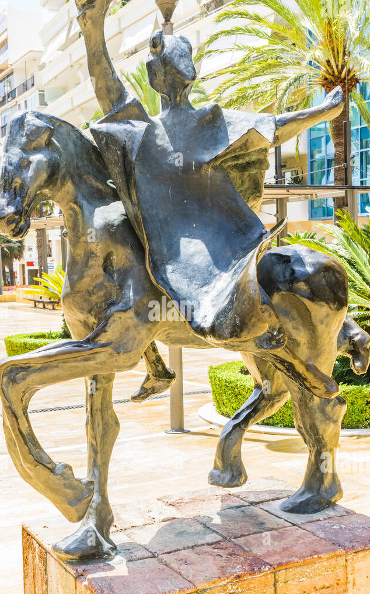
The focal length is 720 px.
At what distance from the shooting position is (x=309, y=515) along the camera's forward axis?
3451 mm

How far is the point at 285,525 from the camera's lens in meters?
3.32

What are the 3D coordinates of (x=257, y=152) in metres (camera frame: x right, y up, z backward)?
(0.30, 0.60, -3.07)

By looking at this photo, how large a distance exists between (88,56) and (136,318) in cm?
109

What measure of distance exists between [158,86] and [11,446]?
1.58 m

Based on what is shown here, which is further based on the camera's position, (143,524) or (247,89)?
(247,89)

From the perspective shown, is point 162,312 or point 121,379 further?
point 121,379

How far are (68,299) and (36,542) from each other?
3.84ft

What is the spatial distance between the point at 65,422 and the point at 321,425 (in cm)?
579

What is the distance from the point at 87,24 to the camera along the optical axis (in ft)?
9.67

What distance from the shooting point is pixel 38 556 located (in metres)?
3.23

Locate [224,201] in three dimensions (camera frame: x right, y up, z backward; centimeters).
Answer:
(16, 39, -298)

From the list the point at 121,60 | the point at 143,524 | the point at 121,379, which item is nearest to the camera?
the point at 143,524

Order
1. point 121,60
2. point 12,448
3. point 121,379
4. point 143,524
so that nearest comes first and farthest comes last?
point 12,448
point 143,524
point 121,379
point 121,60

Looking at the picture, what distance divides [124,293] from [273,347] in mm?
660

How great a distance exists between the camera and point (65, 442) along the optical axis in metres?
7.59

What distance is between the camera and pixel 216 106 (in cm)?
297

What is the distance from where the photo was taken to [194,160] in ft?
9.67

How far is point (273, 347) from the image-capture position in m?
2.98

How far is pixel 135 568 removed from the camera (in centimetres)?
287

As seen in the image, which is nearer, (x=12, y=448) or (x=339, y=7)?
(x=12, y=448)

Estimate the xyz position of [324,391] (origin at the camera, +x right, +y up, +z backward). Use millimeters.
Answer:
(602, -410, -3107)

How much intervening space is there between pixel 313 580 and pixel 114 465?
3.85 meters
